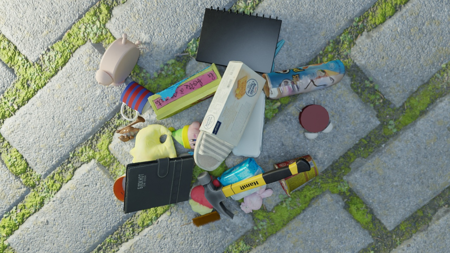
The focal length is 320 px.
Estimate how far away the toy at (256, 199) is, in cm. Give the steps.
Edges: (241, 209), (272, 190)
Physical size ~ 11.4 cm
Apparent size = sqrt((272 - 241)**2 + (209 - 190)**2) = 36 px
Distance from the camera = focal length * physical size / apparent size = 320 * 11.4 / 36 = 101.3 cm
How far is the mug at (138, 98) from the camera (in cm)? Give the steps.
Edges: (144, 87), (124, 118)
Physical size ~ 11.3 cm
Apparent size = sqrt((144 - 124)**2 + (118 - 87)**2) = 37 px
Distance from the camera = focal length * physical size / apparent size = 320 * 11.3 / 37 = 97.7 cm
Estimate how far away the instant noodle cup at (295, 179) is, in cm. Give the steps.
Edges: (278, 181), (317, 168)
Physical size ~ 12.4 cm
Apparent size = sqrt((317 - 278)**2 + (181 - 168)**2) = 41 px
Distance from the camera = focal length * physical size / apparent size = 320 * 12.4 / 41 = 96.8 cm
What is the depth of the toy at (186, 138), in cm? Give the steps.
Edges: (168, 128), (199, 128)
Physical size ~ 9.6 cm
Apparent size = 199 - 168 = 31 px
Distance from the camera = focal length * physical size / apparent size = 320 * 9.6 / 31 = 99.1 cm
